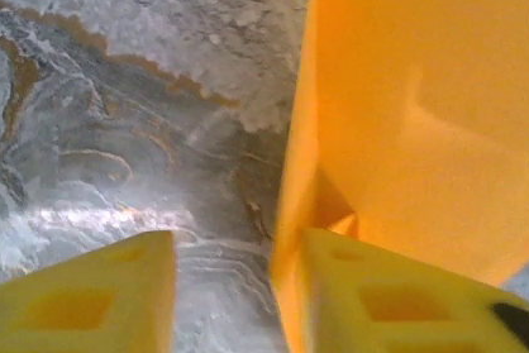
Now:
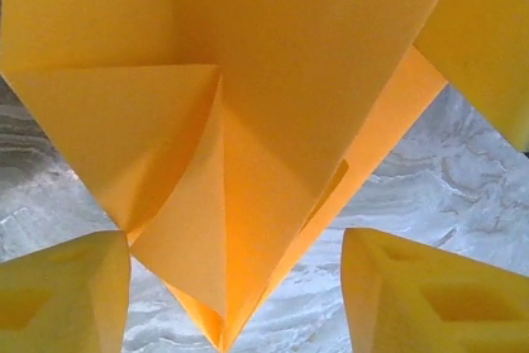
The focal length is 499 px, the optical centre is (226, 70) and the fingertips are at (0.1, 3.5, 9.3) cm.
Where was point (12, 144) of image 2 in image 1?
[223, 267]
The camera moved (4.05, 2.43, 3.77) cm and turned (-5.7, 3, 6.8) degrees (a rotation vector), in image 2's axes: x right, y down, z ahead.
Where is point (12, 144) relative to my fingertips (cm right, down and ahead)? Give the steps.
In image 1: (223, 267)
Lens distortion: small
Without the rotation = (223, 267) rotated by (5.7, -3, -6.8) degrees = (217, 212)
Shift in x = 217 - 12 = 205 px
Pixels from centre = 217 - 226 = -9 px
Depth = (focal length × move right - pixels from centre × move ahead) / shift = (499 × 4.05 - (-9) × 3.77) / 205 = (2020.95 - (-33.93)) / 205 = 2054.88 / 205 = 10.0 cm
Right of the camera = (x - centre x) × depth / focal length = (12 - 226) × 10.0 / 499 = -4.3 cm
Down from the camera = (y - centre y) × depth / focal length = (144 - 70) × 10.0 / 499 = 1.5 cm
Offset = (right, down, depth) - fingertips = (-4.3, 1.5, 10.0) - (0.1, 3.5, 9.3) = (-4.4, -2.0, 0.7) cm
Between the fingers? maybe
